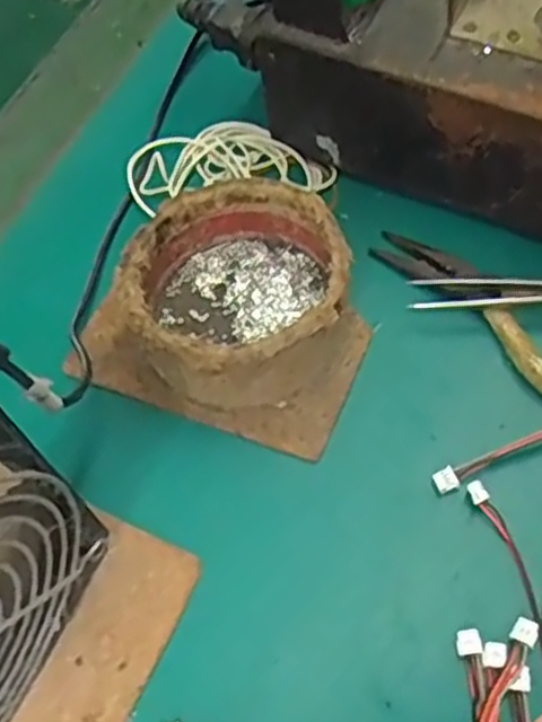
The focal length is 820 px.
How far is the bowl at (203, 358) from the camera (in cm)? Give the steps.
Opposite edges: (111, 290), (348, 290)
Real span: about 9.2 cm
Apparent span = 348 - 111 = 237 px
Distance from the camera = focal length * real span / apparent span = 820 * 9.2 / 237 = 31.8 cm
